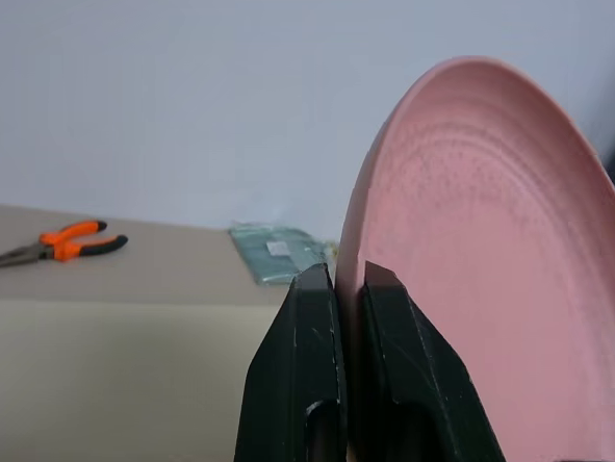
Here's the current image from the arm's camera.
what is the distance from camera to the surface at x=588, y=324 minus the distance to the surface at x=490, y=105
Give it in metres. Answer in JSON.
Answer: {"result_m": 0.030}
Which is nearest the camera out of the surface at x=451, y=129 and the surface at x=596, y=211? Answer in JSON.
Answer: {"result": "surface at x=451, y=129"}
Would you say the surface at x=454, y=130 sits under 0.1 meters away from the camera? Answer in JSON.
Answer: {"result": false}
